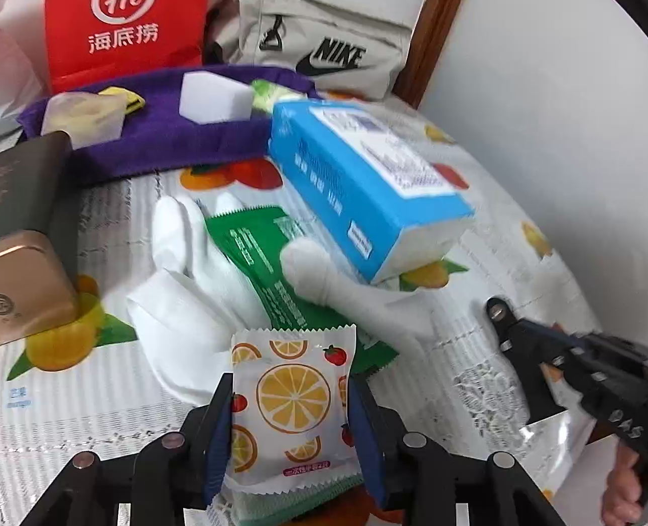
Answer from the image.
Say how far the purple towel at (x=177, y=141) is from the green packet at (x=267, y=266). Measure in millimeters.
roughly 134 millimeters

Measured from the camera, is the pale green cloth at (x=297, y=506) farther than the spot at (x=322, y=215)?
nope

Tell me the distance from the camera to the spot at (x=182, y=300). Measure in millimeters.
roughly 121 millimeters

Not the pixel distance, the real one: how far is the pale green cloth at (x=297, y=506) from the blue tissue pack at (x=363, y=180)? Measure in millimeters.
roughly 172 millimeters

Determine the distance from the spot at (x=142, y=384) to the white foam block at (x=213, y=96). Measure in millimeters.
roughly 253 millimeters

From the spot at (x=502, y=135), how far is the spot at (x=311, y=448)? Measure in millimeters.
roughly 668 millimeters

